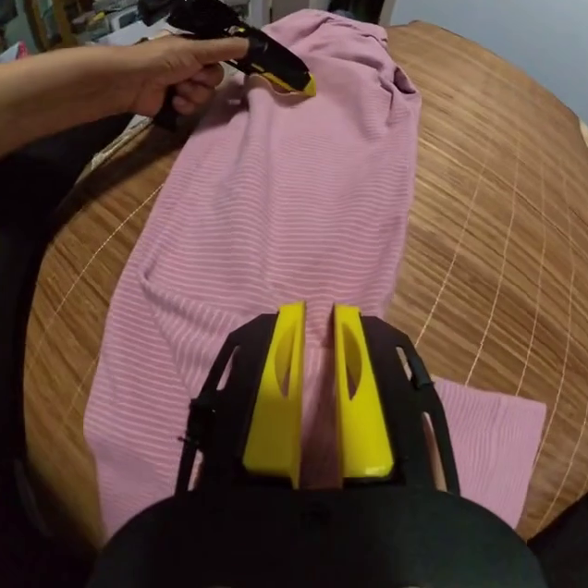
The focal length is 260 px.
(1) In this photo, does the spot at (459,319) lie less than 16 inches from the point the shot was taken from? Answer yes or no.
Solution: yes
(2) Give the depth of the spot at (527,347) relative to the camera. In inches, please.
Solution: Around 8.3 inches.
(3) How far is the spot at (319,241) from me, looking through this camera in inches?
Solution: I'd say 8.7 inches.
